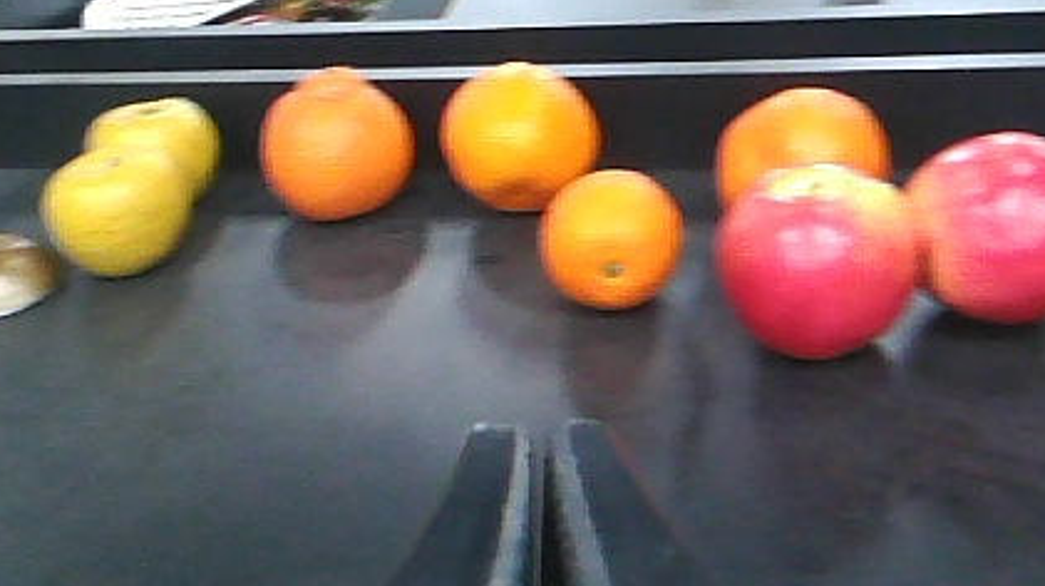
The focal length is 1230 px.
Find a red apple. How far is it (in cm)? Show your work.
Location: (815, 249)
Endpoints: (719, 269), (914, 254)
Apparent span = √((914 - 719)² + (269 - 254)²) = 196 px
Actual span ≈ 9.1 cm
Depth = focal length · actual span / apparent span = 1230 · 9.1 / 196 = 57.1 cm
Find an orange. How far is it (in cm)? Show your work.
Location: (611, 229)
Endpoints: (539, 239), (681, 239)
Apparent span = 681 - 539 = 142 px
Actual span ≈ 7.5 cm
Depth = focal length · actual span / apparent span = 1230 · 7.5 / 142 = 65.0 cm
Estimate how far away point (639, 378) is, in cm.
60.5
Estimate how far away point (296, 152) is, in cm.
76.9
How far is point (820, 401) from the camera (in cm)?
57.2
